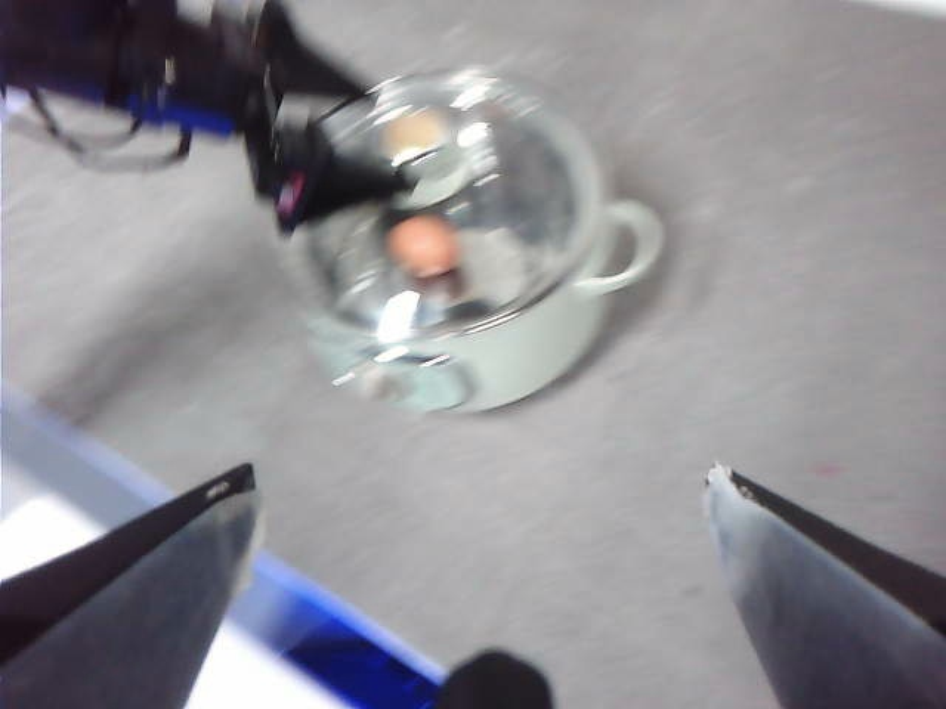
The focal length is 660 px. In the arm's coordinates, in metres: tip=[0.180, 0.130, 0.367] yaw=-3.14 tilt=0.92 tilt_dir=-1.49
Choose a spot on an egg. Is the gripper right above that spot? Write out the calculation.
Egg: pixel (422, 242)
Going straight down, the gripper lands at: (530, 673)
Error right in the image: about -0.074 m
Error up in the image: about 0.294 m
Image right, in the arm's axes = (cos(yaw), sin(yaw)) = (cos(-3.14), sin(-3.14)) = (-1.000, -0.002)
Image up, in the arm's axes = (-sin(yaw), cos(yaw)) = (0.002, -1.000)
Move = error right * image right + error up * image up = -0.074 * (-1.000, -0.002) + 0.294 * (0.002, -1.000) = (0.075, -0.294) m
Goal = tip + move = (0.180, 0.130) + (0.075, -0.294) = (0.255, -0.164) m
Distance to move = sqrt(0.075^2 + (-0.294)^2) = 0.303 m
Lined up (within 0.02 m)? 0.303 >= 0.02, so no
